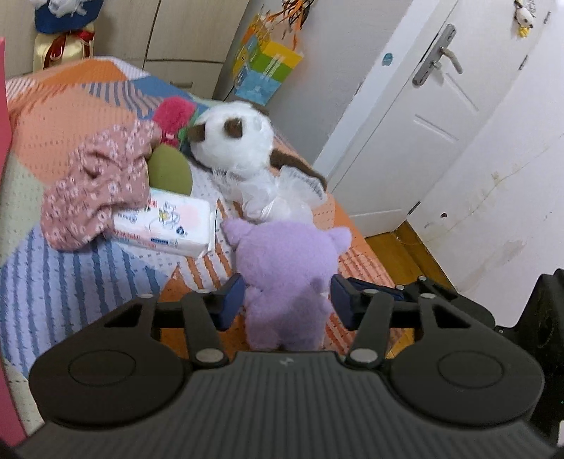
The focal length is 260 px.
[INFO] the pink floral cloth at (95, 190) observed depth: 124 millimeters
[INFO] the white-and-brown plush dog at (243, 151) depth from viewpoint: 218 millimeters
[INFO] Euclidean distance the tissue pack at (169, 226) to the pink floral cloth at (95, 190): 59 millimeters
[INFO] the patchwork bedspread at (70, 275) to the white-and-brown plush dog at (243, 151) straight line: 168 millimeters
